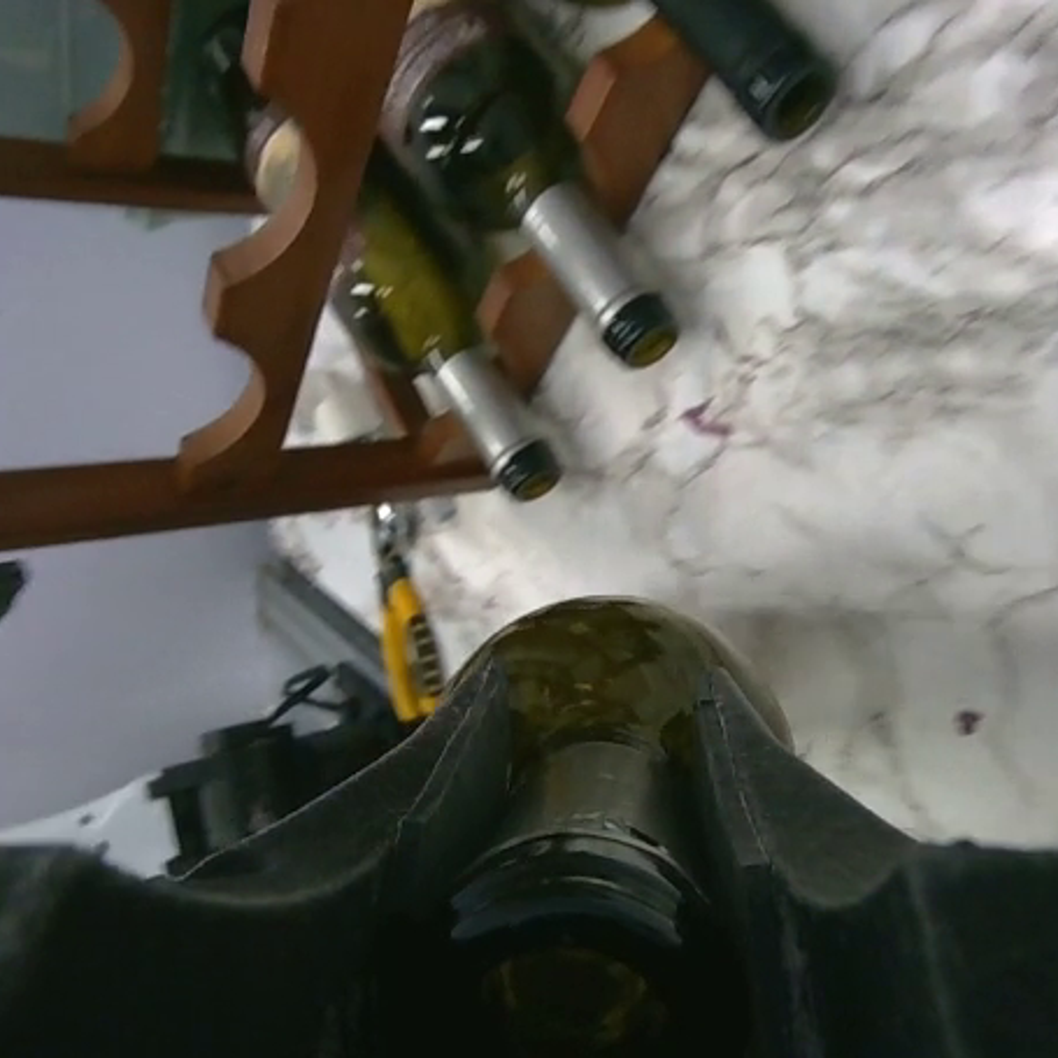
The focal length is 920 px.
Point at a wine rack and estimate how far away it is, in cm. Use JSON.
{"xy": [322, 56], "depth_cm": 24.8}
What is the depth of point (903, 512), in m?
0.29
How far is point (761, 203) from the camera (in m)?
0.31
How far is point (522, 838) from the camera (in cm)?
9.8
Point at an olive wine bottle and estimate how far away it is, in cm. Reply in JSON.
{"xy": [394, 296], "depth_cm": 41.2}
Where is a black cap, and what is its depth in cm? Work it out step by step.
Pixel: (642, 331)
Opposite edges: (619, 355), (667, 308)
Apparent size = √((667 - 619)² + (355 - 308)²) = 67 px
True size ≈ 2.4 cm
Distance from the camera = focal length × true size / apparent size = 920 × 2.4 / 67 = 33.0 cm
